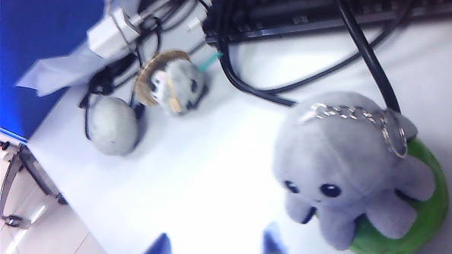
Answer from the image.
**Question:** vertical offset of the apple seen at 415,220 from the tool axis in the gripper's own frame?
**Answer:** 5.1 centimetres down

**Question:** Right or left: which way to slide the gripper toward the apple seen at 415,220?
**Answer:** right

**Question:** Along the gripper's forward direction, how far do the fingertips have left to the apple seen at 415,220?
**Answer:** approximately 5.0 centimetres

